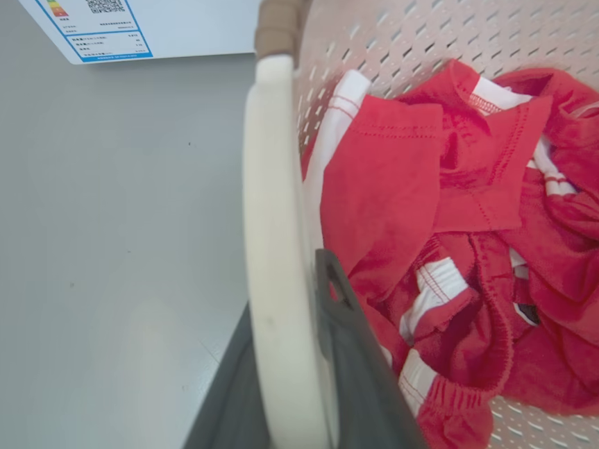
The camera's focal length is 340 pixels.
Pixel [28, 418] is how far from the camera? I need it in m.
about 0.174 metres

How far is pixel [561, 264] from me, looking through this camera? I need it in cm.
about 17.1 centimetres

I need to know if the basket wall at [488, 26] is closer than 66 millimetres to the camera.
nope

